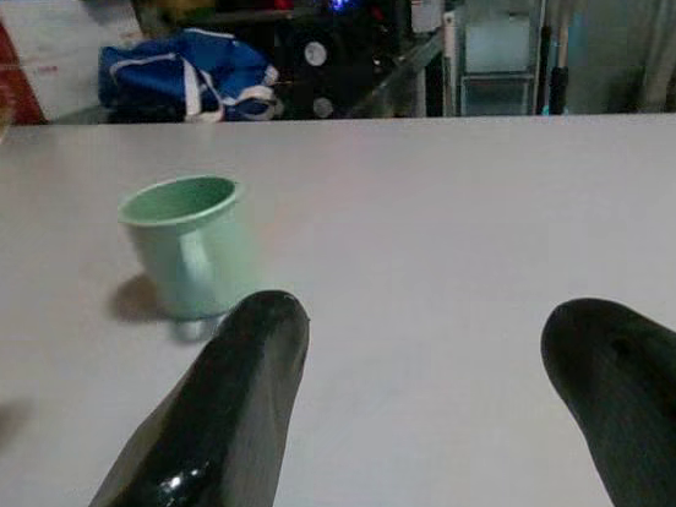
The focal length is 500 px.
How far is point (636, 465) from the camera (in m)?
0.074
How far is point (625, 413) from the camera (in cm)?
7.6
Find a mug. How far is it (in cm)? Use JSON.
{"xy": [194, 247], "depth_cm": 30.8}
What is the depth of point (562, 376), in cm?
9.9
